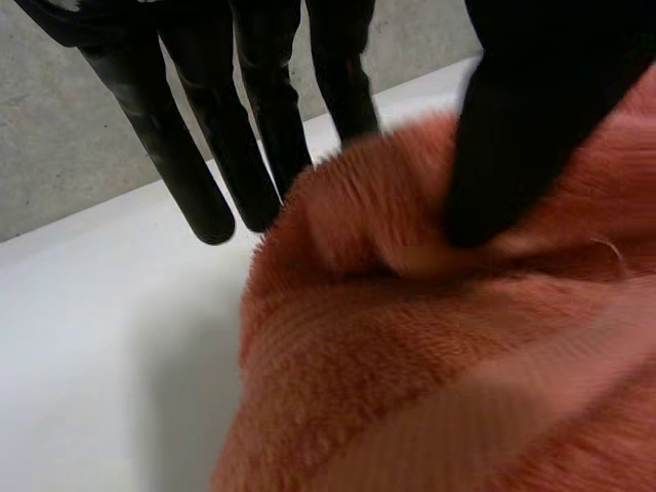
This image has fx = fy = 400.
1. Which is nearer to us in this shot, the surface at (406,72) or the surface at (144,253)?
The surface at (144,253)
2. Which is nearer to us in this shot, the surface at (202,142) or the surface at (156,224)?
The surface at (156,224)
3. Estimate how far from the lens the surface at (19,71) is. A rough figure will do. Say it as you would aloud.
Four hundred fifty-eight millimetres
